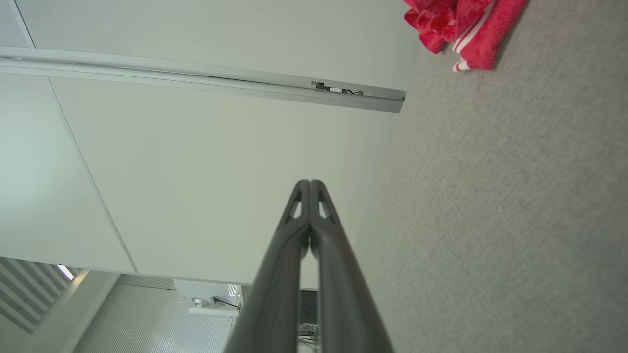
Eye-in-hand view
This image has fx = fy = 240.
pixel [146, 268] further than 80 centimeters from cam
yep
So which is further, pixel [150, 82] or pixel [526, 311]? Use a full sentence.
Between pixel [150, 82] and pixel [526, 311], the object deeper in the scene is pixel [150, 82].
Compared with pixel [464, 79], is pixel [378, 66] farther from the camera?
yep
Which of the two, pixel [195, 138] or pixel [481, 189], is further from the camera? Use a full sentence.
In terms of distance to the camera, between pixel [195, 138] and pixel [481, 189] the larger belongs to pixel [195, 138].
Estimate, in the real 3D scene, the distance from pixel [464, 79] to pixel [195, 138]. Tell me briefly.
The straight-line distance between pixel [464, 79] and pixel [195, 138] is 73.8 centimeters.
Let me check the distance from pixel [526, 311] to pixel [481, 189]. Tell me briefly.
From pixel [526, 311] to pixel [481, 189] it is 8.5 centimeters.
